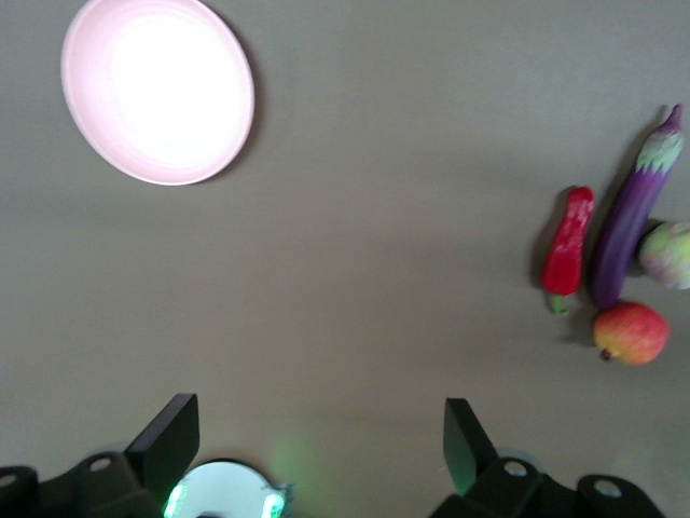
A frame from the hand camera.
Depth reading at the spot at (x=65, y=163)?
0.492 meters.
How much greater is the camera distance to the spot at (x=44, y=451) than to the spot at (x=632, y=54)?
0.211 meters.
Where along the depth axis is the spot at (x=574, y=52), counting from the camera?
0.448 meters.
Distance from the spot at (x=574, y=52) to the spot at (x=632, y=54)?
0.063 meters.
I'd like the distance from the camera to the spot at (x=479, y=138).
0.482 meters.
How far into the scene is the spot at (x=377, y=244), counting from the camera?
0.529 meters.
